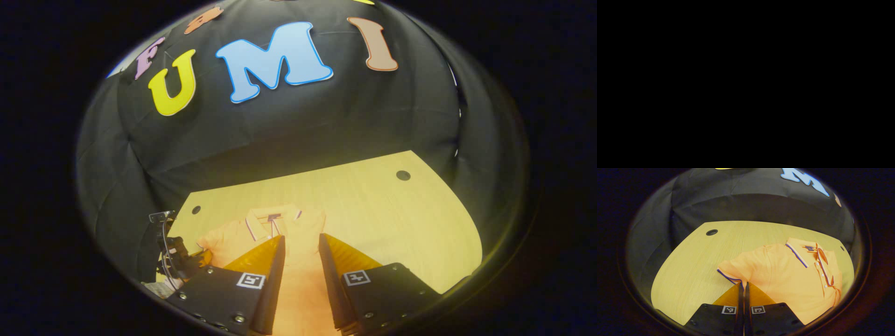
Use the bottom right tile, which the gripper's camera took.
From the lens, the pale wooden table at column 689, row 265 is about 0.190 metres away.
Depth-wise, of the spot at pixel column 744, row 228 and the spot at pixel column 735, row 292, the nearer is the spot at pixel column 735, row 292.
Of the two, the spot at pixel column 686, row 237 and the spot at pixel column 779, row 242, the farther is the spot at pixel column 686, row 237.
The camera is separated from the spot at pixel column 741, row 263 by 0.180 metres.
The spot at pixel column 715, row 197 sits 0.335 metres from the camera.
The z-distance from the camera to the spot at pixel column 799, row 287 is 0.133 metres.
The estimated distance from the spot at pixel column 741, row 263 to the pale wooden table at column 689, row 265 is 0.161 metres.
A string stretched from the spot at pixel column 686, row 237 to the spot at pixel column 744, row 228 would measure 0.607 metres.
